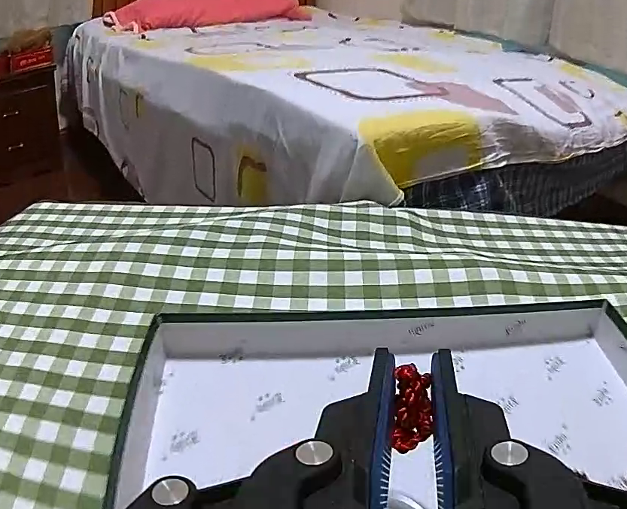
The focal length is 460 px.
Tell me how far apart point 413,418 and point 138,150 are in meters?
1.23

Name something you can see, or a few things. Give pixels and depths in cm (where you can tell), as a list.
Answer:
- bed (354, 104): 61.9 cm
- red bead trinket (412, 416): 11.4 cm
- green tray (129, 427): 22.4 cm
- dark nightstand (11, 126)

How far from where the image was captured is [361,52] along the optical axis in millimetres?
1111

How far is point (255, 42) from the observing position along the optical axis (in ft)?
4.04

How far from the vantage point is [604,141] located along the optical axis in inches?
37.88

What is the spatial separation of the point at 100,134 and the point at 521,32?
5.428ft

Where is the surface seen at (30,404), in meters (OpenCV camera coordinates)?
(-0.197, 0.098, 0.259)

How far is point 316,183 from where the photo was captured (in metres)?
0.59

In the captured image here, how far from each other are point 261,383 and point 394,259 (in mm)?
169

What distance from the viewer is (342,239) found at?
461mm

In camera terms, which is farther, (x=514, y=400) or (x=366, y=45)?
(x=366, y=45)

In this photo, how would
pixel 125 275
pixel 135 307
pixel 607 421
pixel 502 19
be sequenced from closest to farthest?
pixel 607 421
pixel 135 307
pixel 125 275
pixel 502 19

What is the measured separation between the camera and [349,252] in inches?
16.05

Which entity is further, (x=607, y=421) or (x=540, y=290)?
(x=540, y=290)

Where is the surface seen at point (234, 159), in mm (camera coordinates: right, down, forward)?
(-133, -153, 747)

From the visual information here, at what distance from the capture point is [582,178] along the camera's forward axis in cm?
96.4

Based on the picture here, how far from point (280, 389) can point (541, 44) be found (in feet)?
6.04

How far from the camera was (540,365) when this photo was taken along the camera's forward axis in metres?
0.29
